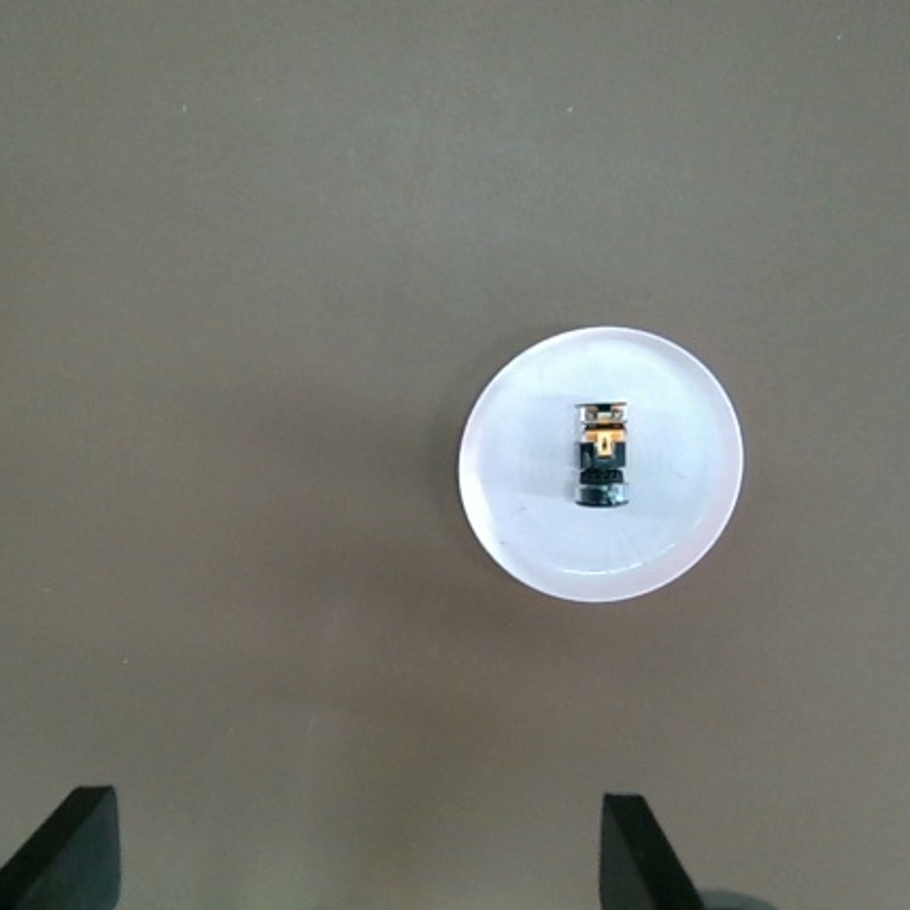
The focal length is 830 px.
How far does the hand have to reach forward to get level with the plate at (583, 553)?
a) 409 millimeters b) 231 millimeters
a
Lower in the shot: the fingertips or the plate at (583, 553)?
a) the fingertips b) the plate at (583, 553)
a
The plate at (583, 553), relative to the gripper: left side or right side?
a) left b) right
b
